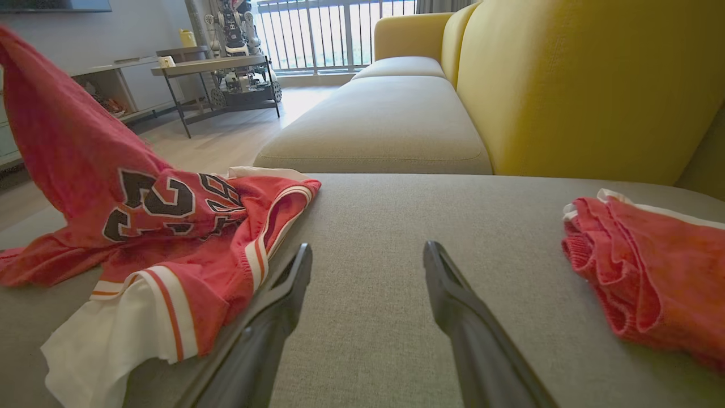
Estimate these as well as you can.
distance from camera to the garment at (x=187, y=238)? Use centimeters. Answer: Somewhere near 28.1 centimeters.
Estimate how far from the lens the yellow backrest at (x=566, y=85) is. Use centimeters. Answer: I'd estimate 45.5 centimeters.
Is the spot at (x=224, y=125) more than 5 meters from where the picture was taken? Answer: no
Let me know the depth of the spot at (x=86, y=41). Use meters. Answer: The camera is 2.044 meters from the spot at (x=86, y=41).
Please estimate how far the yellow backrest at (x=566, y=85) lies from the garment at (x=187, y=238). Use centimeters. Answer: About 58.6 centimeters.
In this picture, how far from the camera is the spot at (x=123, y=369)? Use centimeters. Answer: Approximately 15.4 centimeters.
